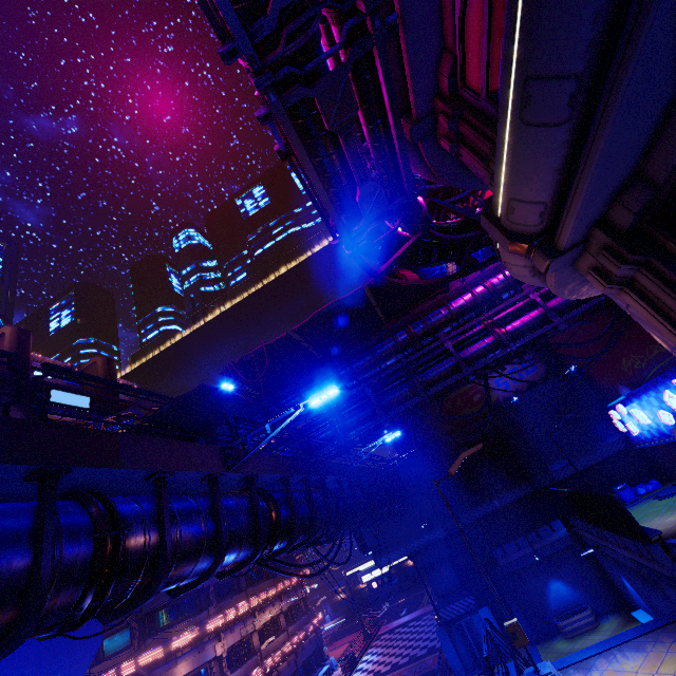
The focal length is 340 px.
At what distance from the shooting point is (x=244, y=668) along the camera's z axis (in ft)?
90.4

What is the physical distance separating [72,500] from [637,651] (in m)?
14.1

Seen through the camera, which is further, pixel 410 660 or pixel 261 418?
pixel 410 660

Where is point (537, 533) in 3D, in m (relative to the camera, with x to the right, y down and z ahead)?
(13.71, 13.50, 23.28)

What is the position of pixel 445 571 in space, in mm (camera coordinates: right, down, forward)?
(7860, 17153, 24781)

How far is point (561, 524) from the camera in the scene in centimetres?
2297

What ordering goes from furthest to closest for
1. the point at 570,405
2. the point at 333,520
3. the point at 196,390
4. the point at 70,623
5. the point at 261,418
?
the point at 570,405, the point at 261,418, the point at 196,390, the point at 333,520, the point at 70,623

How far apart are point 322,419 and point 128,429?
10492mm

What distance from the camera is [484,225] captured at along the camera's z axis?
22.0 feet

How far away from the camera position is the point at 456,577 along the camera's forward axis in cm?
2455

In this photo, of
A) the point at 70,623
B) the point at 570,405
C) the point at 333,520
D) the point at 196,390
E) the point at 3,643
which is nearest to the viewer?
the point at 3,643

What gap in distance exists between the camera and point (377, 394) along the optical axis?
778 inches

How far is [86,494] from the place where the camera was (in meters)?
5.46

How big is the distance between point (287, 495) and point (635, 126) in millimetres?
11034

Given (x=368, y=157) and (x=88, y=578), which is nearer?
(x=88, y=578)

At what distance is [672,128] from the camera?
12.8 ft

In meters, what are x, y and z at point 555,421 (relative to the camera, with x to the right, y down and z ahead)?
(16.00, 6.19, 24.92)

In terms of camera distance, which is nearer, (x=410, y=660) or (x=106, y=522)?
(x=106, y=522)

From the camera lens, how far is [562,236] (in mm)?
5391

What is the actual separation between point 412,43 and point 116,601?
1115 cm

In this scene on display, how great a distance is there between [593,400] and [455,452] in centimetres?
1052

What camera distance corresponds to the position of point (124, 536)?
5.38 m

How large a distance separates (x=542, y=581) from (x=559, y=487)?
258 inches
